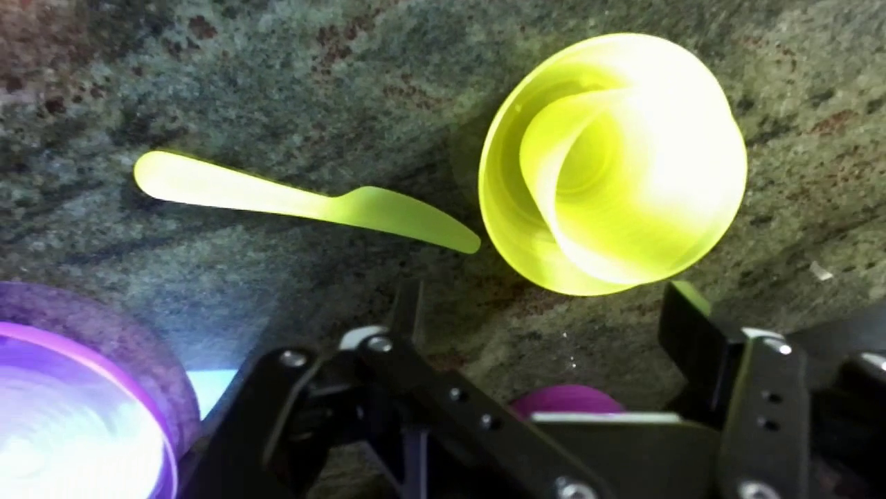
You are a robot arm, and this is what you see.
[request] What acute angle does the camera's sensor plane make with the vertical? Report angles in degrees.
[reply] 66
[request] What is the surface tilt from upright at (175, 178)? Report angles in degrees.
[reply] 84
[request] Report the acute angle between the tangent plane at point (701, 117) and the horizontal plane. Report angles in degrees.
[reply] 62
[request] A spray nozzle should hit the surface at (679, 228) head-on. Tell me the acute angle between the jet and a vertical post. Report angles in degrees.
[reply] 80
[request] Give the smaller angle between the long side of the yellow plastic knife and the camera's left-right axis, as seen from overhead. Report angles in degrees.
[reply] 14
